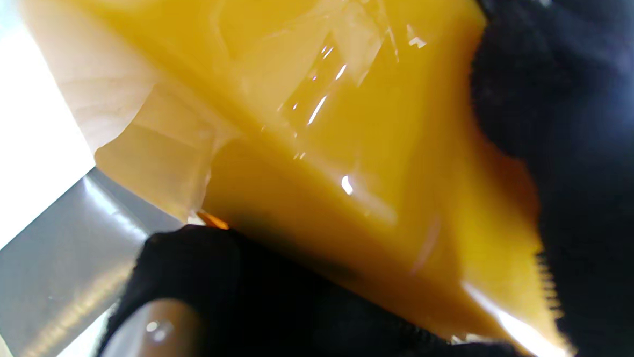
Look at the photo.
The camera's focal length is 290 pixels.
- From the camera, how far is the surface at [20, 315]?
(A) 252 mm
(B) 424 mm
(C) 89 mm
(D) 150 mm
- B
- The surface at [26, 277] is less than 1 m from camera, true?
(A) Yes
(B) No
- A
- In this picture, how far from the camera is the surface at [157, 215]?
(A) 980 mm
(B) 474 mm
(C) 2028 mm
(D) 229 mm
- B
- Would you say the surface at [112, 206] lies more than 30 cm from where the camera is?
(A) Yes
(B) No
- A
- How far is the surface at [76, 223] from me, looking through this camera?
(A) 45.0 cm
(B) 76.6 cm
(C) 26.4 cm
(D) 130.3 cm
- A
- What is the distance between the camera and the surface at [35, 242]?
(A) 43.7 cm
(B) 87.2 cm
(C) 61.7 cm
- A
